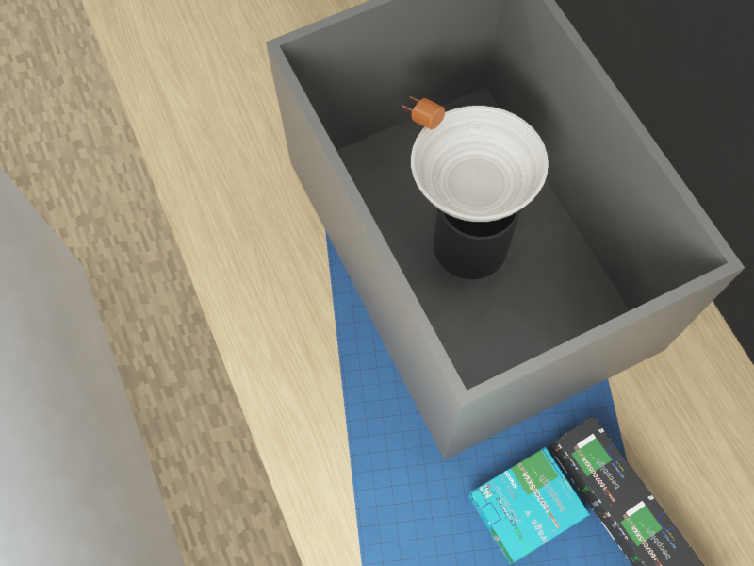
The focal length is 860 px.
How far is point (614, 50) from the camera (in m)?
1.426
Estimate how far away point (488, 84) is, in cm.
101.5
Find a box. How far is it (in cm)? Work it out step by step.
Position in the image: (528, 505)
Opposite edges: (488, 529), (567, 481)
Span in the image = √((567 − 488)² + (529 − 481)²) = 92 px
True span ≈ 8.9 cm
Depth = focal length × true span / span in the image = 860 × 8.9 / 92 = 83.2 cm
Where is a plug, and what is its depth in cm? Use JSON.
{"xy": [426, 112], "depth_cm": 82.5}
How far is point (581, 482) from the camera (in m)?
0.826
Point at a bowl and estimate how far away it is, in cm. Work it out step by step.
Position in the image: (480, 163)
Opposite edges: (429, 200), (530, 126)
Span in the image = √((530 − 429)² + (200 − 126)²) = 125 px
True span ≈ 12.4 cm
Depth = focal length × true span / span in the image = 860 × 12.4 / 125 = 85.3 cm
